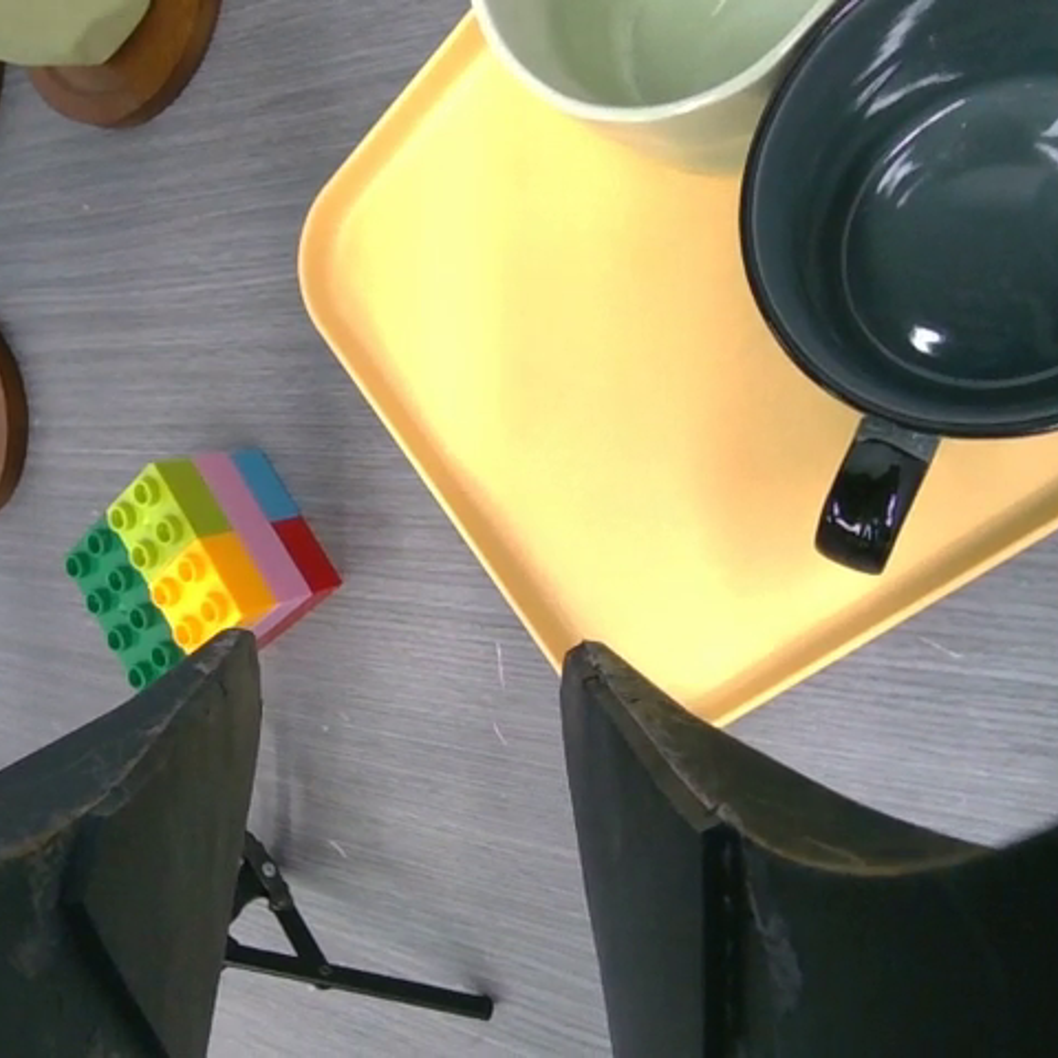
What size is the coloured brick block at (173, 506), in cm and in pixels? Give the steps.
True span ≈ 3.6 cm
Endpoints: (121, 538), (206, 487)
Apparent span = sqrt((206 - 121)^2 + (538 - 487)^2) = 99 px
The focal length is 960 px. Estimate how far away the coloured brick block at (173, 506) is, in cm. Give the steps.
Distance from the camera = focal length * true span / apparent span = 960 * 3.6 / 99 = 34.9 cm
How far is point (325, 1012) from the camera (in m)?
0.406
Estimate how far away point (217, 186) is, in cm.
36.9
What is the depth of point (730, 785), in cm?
8.6
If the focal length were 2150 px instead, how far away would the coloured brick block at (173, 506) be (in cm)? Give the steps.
Distance from the camera = focal length * true span / apparent span = 2150 * 3.6 / 99 = 78.2 cm
